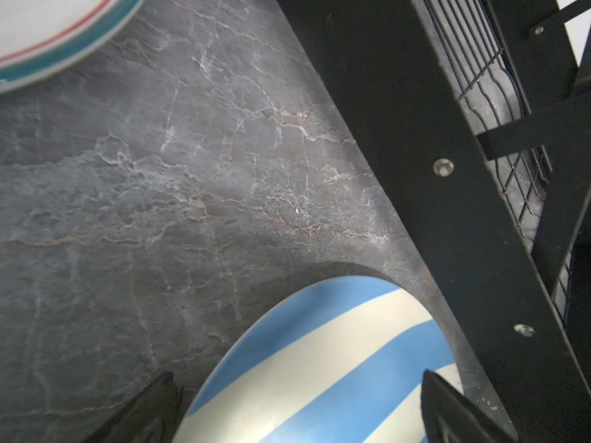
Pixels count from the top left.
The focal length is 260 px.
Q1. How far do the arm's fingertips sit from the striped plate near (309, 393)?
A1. 4.0 cm

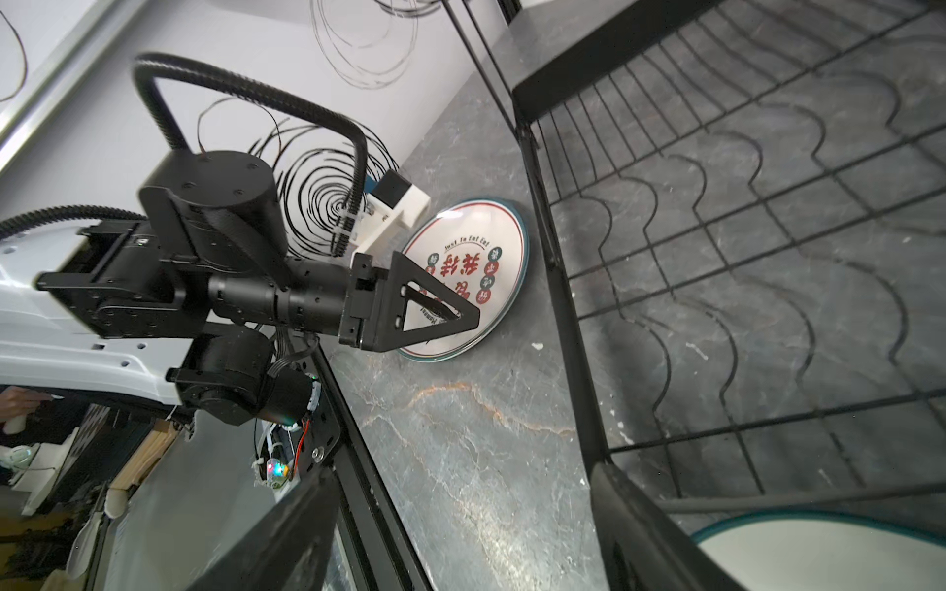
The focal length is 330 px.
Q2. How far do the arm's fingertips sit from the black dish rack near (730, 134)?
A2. 33.3 cm

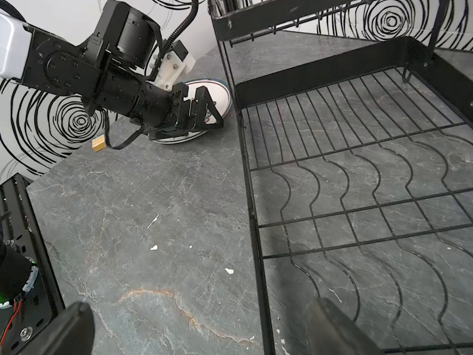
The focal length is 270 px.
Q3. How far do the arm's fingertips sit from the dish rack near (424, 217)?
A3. 29.4 cm

